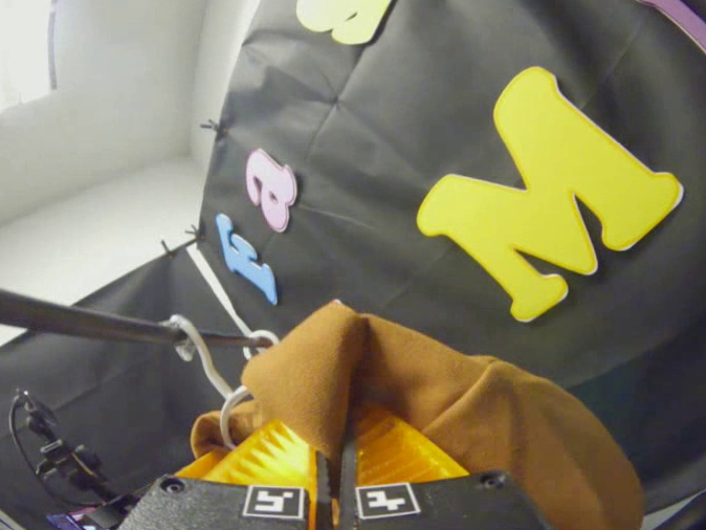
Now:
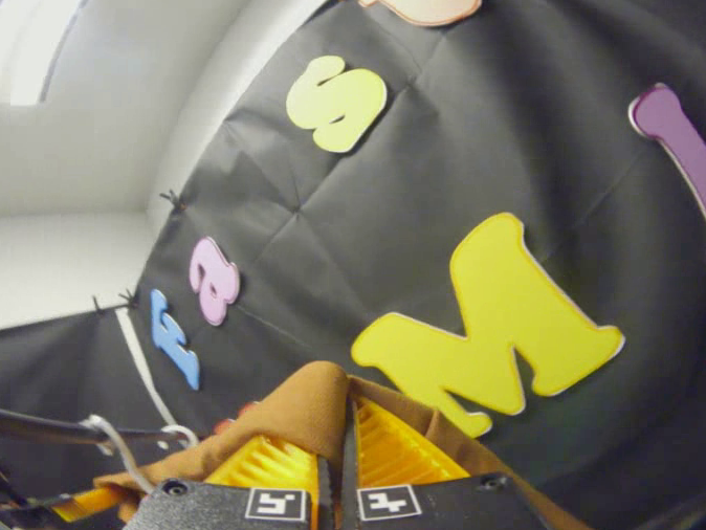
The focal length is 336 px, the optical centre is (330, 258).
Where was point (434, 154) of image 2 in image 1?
[452, 27]
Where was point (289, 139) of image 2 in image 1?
[310, 44]
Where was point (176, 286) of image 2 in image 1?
[237, 205]
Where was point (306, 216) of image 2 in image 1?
[345, 104]
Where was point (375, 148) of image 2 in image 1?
[395, 33]
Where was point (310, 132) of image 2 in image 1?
[328, 33]
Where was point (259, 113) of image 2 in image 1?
[273, 30]
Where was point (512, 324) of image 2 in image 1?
[568, 171]
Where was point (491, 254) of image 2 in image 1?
[531, 104]
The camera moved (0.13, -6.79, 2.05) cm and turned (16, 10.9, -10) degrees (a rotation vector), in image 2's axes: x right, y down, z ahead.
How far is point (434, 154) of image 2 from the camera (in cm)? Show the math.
In image 1: (452, 27)
Lens distortion: too large to triangulate
Depth by eye ≈ 49.2 cm
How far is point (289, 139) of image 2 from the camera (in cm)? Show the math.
In image 1: (310, 44)
Lens distortion: too large to triangulate
Depth by eye ≈ 68.5 cm
